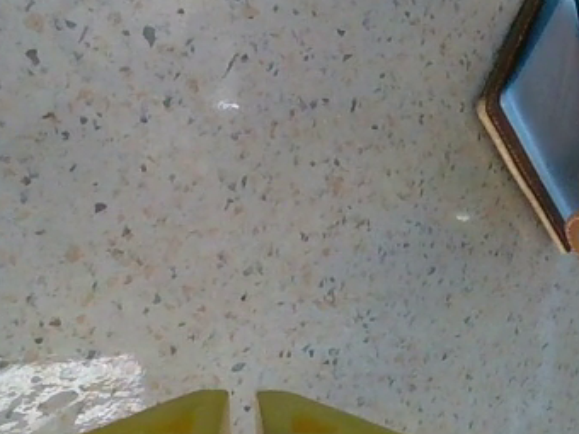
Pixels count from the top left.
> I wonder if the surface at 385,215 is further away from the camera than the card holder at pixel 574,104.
No
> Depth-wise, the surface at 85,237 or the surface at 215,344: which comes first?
surface at 85,237
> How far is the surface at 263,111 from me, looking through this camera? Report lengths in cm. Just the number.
17.3
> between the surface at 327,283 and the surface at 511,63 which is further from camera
surface at 511,63
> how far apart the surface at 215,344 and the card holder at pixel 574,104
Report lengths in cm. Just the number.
17.2
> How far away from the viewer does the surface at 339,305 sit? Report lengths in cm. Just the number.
21.2
